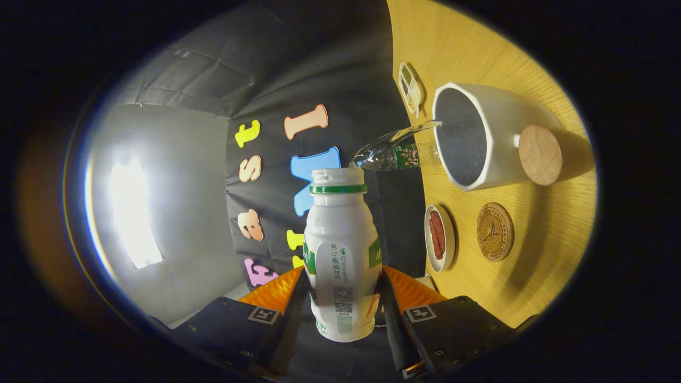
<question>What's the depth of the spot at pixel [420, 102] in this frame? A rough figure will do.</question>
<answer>Around 370 mm.</answer>
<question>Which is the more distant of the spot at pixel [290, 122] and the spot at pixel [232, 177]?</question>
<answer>The spot at pixel [232, 177].</answer>
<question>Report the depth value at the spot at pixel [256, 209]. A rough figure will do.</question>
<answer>Around 1016 mm.</answer>
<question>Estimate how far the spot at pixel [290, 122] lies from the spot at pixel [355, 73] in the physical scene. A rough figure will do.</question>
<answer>Around 492 mm.</answer>
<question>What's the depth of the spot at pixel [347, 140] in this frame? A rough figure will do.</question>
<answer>Around 814 mm.</answer>
